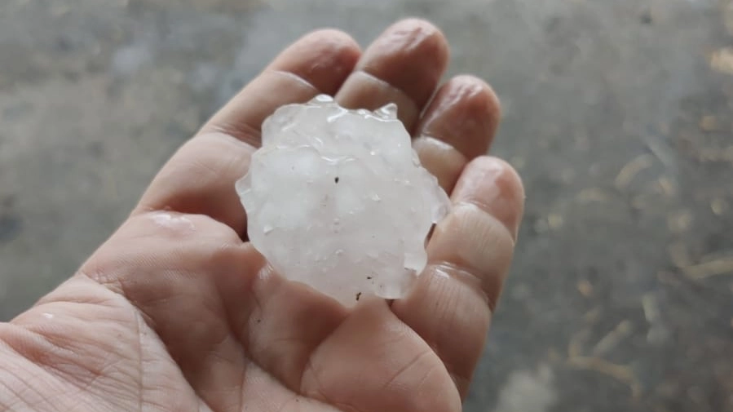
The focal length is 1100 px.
Operator: Find the true width of the ice chunk at column 341, row 200. [centimeters] No need to be exact.
Robot: Best guess: 5 cm.
Operator: What's the distance to the ice chunk at column 341, row 200 from the camera position? [centimeters] No need to be exact.
Robot: Depth: 22 cm.
